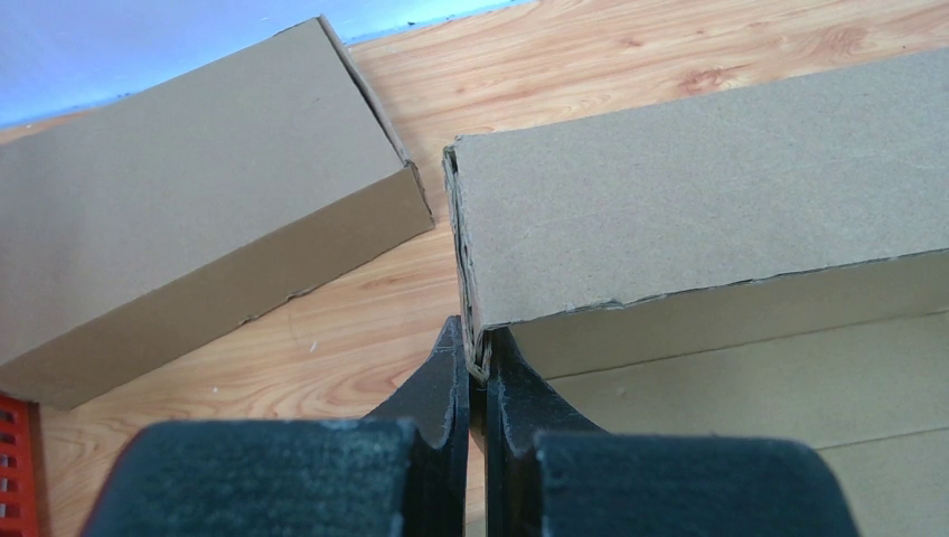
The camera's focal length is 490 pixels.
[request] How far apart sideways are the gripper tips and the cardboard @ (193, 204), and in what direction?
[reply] 6.8 inches left
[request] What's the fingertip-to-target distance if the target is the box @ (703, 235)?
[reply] 2.7 inches
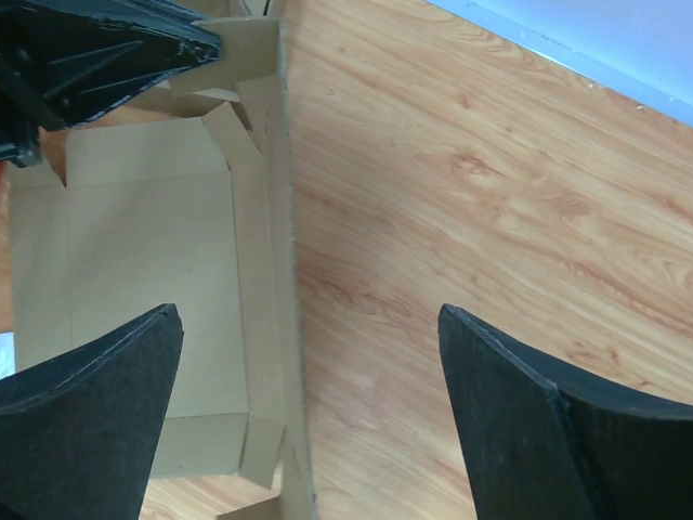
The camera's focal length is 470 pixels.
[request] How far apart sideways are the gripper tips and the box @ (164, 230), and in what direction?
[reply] 6.1 inches left
